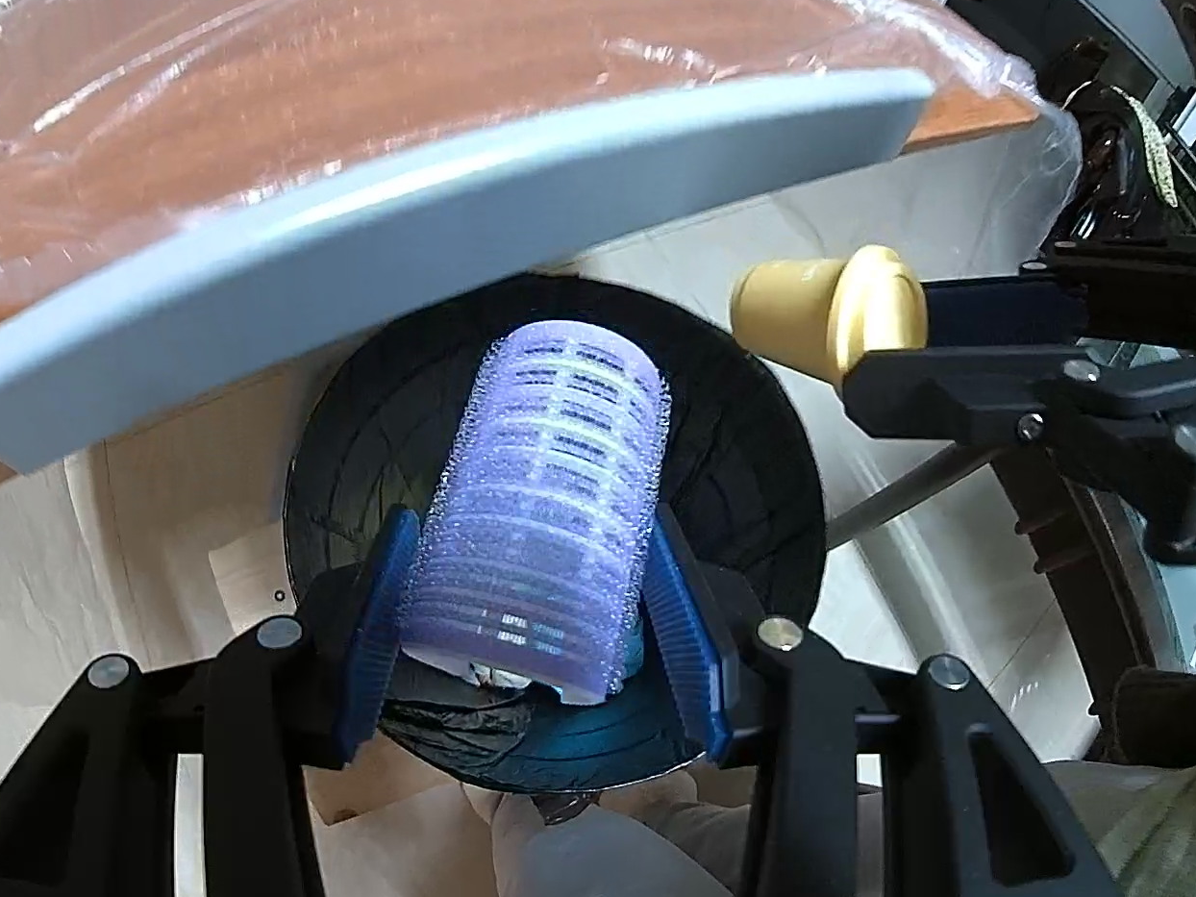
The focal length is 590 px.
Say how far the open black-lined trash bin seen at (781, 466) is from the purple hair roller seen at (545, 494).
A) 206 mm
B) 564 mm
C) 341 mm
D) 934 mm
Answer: A
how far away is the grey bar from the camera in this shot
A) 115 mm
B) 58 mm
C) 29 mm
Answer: A
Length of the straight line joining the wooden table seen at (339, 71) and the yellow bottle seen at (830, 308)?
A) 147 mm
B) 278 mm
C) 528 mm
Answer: A
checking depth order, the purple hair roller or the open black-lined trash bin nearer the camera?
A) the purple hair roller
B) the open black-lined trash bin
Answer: A
